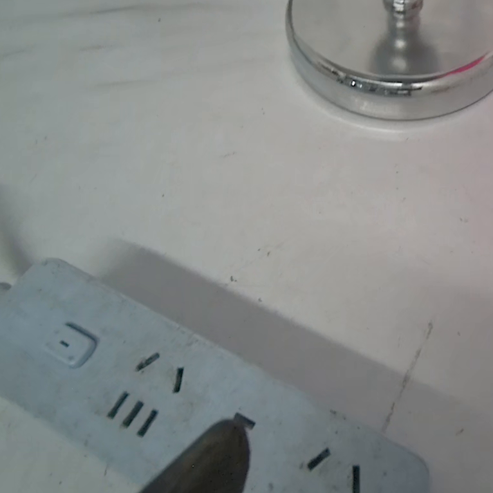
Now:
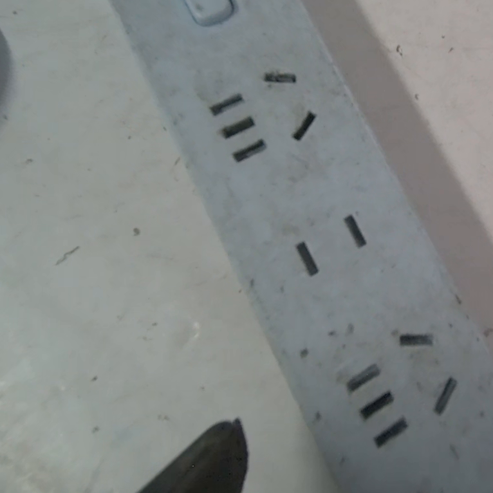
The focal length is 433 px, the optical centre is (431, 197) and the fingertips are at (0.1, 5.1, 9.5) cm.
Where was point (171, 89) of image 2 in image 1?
[74, 424]
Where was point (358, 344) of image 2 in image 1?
[280, 492]
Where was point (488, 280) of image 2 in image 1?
[371, 380]
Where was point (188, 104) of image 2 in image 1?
[90, 424]
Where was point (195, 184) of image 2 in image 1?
[123, 475]
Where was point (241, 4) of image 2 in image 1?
[99, 334]
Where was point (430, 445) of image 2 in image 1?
out of view
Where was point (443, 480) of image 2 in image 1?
out of view
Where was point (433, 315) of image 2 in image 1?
[322, 434]
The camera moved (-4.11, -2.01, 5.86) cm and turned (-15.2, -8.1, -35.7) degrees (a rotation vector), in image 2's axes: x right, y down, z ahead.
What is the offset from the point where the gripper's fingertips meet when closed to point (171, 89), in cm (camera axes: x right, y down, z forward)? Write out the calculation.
In image 1: (74, 424)
Lens distortion: small, but non-square pixels can throw off triangulation
Depth by eye ≈ 10.2 cm
Right of the camera = (x − centre x) × depth / focal length = (171 − 431) × 10.2 / 433 = -6.1 cm
Down from the camera = (y − centre y) × depth / focal length = (89 − 197) × 10.2 / 433 = -2.5 cm
From the fingertips = (right, down, depth) − fingertips = (-6.1, -2.5, 10.2) − (0.1, 5.1, 9.5) = (-6.2, -7.6, 0.7) cm
If I closed now, would that point be between the fingertips? no
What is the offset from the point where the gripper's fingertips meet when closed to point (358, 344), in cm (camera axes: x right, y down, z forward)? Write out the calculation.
In image 1: (280, 492)
Lens distortion: small, but non-square pixels can throw off triangulation
Depth by eye ≈ 9.7 cm
Right of the camera ≈ -1.7 cm
Down from the camera ≈ 3.1 cm
From the fingertips = (right, down, depth) − fingertips = (-1.7, 3.1, 9.7) − (0.1, 5.1, 9.5) = (-1.8, -2.0, 0.2) cm
If I closed now, would that point be between the fingertips? maybe
